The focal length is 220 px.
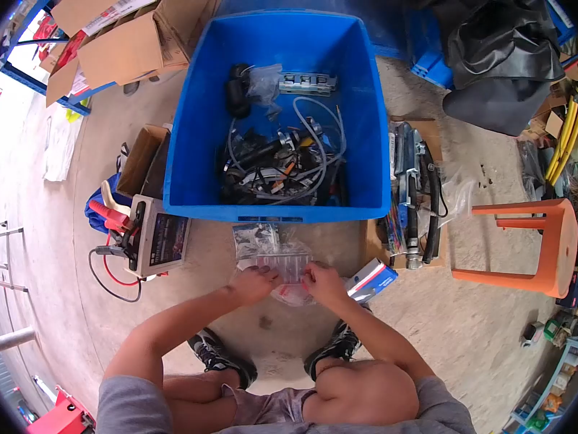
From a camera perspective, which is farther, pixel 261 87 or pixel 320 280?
pixel 261 87

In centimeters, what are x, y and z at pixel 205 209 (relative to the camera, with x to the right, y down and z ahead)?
(-14.5, -1.2, 36.8)

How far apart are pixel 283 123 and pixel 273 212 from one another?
41.4cm

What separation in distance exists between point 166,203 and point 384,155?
0.413m

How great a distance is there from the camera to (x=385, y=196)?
364 mm

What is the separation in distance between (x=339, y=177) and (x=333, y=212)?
0.278m

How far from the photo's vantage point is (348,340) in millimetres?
561

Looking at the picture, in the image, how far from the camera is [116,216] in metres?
0.402

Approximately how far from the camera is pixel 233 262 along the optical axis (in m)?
0.662

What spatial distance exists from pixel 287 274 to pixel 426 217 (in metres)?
0.460

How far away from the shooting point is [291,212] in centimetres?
37.7

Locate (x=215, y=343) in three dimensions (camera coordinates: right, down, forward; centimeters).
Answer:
(-23.5, 40.8, 60.8)

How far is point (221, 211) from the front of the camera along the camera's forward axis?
1.208 ft

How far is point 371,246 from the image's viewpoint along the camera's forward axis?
2.017 ft

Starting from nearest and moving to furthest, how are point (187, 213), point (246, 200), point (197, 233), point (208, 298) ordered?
point (187, 213) < point (208, 298) < point (246, 200) < point (197, 233)

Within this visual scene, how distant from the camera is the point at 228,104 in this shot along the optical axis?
24.73 inches

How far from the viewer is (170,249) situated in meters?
0.571

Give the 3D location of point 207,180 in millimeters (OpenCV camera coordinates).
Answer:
(-204, -92, 531)

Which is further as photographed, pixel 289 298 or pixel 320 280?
pixel 289 298

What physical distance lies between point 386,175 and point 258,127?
0.456 metres

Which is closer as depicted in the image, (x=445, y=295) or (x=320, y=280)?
(x=320, y=280)

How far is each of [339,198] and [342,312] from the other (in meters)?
0.305

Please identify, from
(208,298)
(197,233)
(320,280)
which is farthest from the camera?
(197,233)
